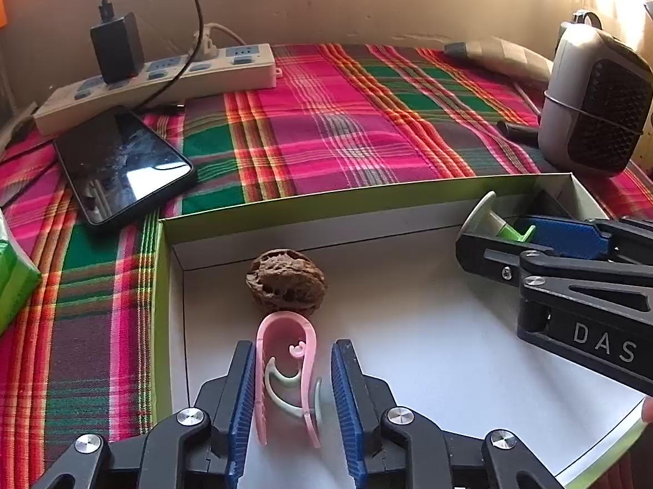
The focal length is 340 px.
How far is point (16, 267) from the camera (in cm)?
13.6
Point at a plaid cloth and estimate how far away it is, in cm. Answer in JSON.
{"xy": [347, 117], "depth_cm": 24.9}
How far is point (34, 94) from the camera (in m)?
0.342
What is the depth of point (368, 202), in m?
0.151
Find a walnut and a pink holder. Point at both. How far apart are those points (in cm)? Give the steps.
Walnut: pixel (282, 278), depth ≈ 12.8 cm
Pink holder: pixel (285, 333), depth ≈ 12.5 cm
Difference across the image ≈ 2.0 cm
Depth difference = 12.8 - 12.5 = 0.3 cm
Distance = √(difference across the image² + depth difference²) = √(2.0² + 0.3²) = 2.0 cm
